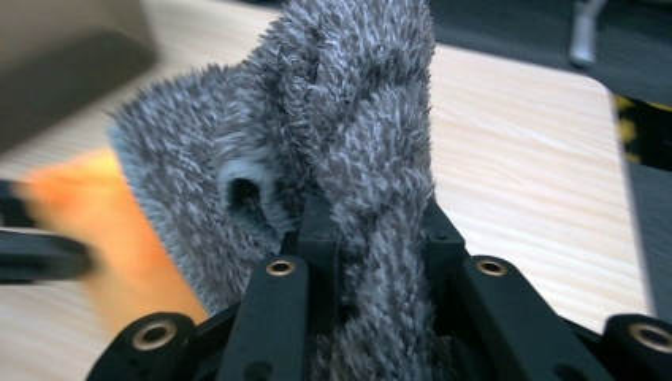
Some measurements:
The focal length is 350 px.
- Tell me if the grey fuzzy cloth at x=341, y=143 is beyond 200 mm from the camera. Reply YES or NO.
= NO
- Tell me if the spot at x=385, y=54 is beyond 47 mm from the camera. Reply YES or NO.
= YES
- Tell me if the spot at x=663, y=221 is beyond 400 mm from the camera. Reply YES or NO.
= YES
